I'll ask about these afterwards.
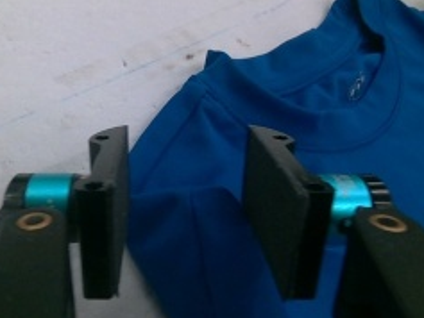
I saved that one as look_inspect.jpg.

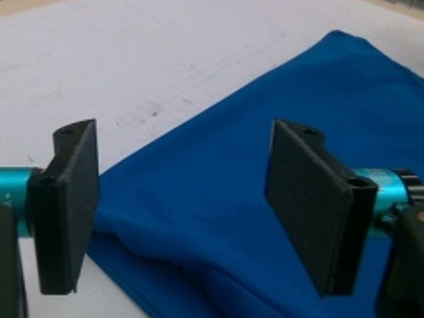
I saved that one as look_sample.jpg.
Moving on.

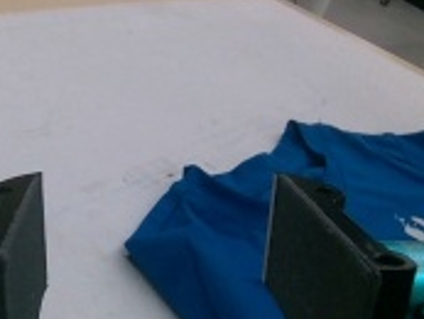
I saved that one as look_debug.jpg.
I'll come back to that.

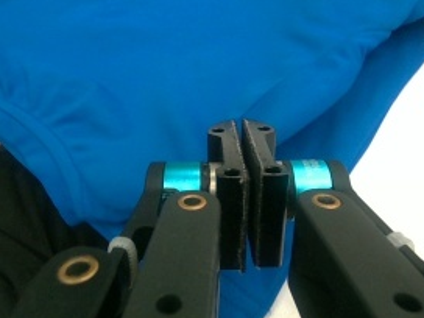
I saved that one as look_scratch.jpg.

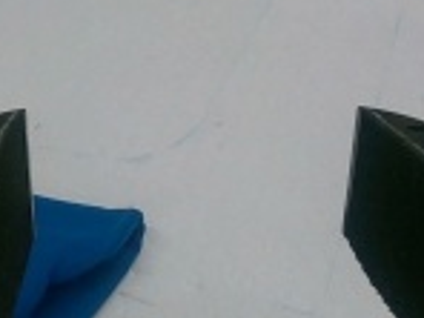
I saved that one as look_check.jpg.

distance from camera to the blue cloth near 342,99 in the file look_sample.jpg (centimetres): 34.0
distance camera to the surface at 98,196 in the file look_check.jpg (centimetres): 25.4
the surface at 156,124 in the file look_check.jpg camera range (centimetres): 28.7
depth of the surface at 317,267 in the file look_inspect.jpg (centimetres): 8.3
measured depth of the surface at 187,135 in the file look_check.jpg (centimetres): 27.9
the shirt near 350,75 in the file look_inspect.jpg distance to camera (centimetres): 19.5
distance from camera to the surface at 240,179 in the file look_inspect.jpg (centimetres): 13.9
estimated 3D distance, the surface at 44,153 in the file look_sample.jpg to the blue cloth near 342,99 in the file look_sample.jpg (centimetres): 24.5
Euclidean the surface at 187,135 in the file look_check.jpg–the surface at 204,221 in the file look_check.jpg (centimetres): 5.3
